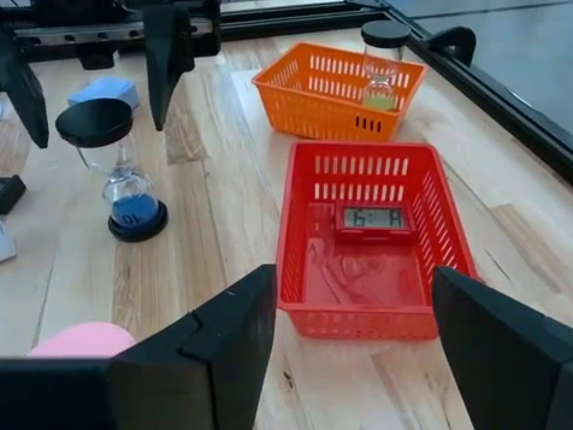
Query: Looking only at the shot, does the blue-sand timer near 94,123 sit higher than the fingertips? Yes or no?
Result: yes
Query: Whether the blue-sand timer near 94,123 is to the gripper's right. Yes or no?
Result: no
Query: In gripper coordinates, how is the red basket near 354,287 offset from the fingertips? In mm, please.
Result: right by 15 millimetres / down by 90 millimetres / forward by 147 millimetres
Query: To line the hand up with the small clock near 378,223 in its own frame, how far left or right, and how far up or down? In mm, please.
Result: right by 36 millimetres / down by 58 millimetres
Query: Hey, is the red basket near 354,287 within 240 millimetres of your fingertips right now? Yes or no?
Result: yes
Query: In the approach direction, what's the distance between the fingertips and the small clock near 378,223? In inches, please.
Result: roughly 7.4 inches
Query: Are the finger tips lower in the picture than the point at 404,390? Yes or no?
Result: no
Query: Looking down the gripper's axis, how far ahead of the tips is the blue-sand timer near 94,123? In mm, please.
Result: roughly 153 millimetres
